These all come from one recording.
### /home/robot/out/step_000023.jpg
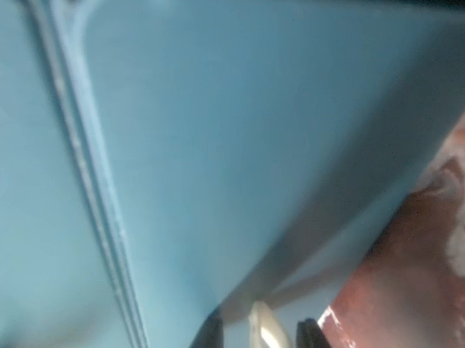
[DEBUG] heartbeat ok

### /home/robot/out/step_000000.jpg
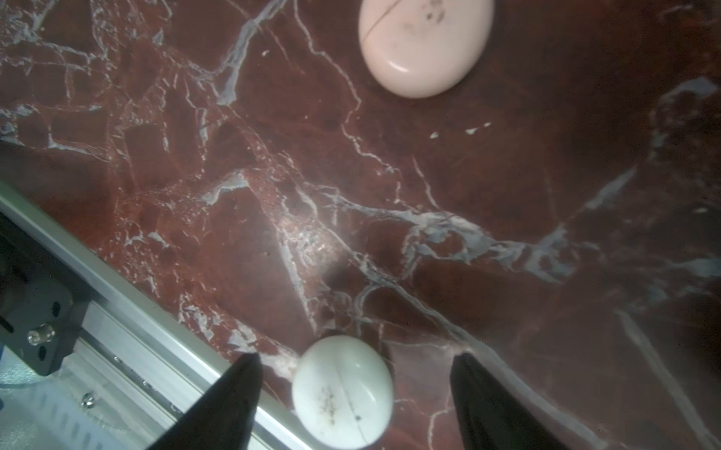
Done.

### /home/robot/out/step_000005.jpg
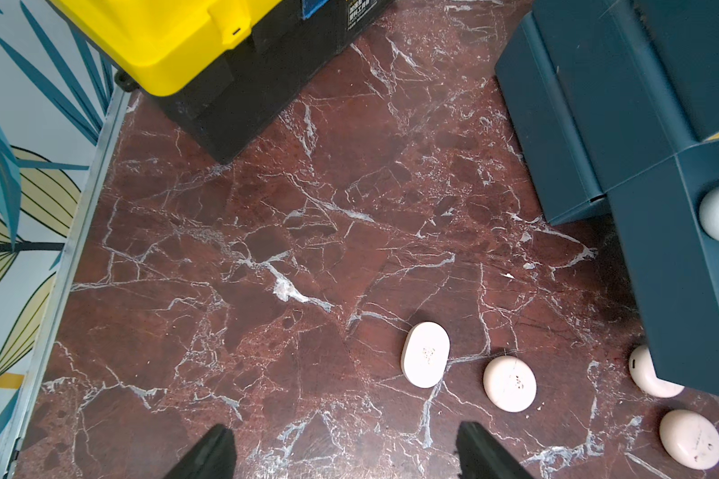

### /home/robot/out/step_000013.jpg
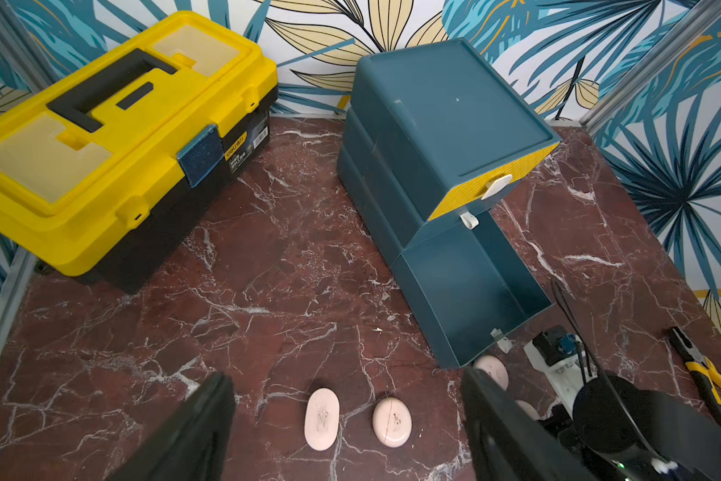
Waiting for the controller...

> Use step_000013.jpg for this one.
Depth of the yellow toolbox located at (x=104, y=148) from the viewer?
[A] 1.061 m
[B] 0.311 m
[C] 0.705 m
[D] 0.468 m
[B] 0.311 m
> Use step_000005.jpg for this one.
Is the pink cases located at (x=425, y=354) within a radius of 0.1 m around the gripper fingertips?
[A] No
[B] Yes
[A] No
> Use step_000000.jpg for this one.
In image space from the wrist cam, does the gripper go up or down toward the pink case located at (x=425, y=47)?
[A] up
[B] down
[A] up
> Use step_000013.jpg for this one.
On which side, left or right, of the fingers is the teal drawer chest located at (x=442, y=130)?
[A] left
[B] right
[B] right
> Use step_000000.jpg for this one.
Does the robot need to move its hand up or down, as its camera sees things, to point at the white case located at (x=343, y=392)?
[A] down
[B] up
[A] down
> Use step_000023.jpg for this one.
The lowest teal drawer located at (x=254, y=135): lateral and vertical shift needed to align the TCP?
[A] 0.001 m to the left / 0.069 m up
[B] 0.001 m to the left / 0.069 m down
[A] 0.001 m to the left / 0.069 m up
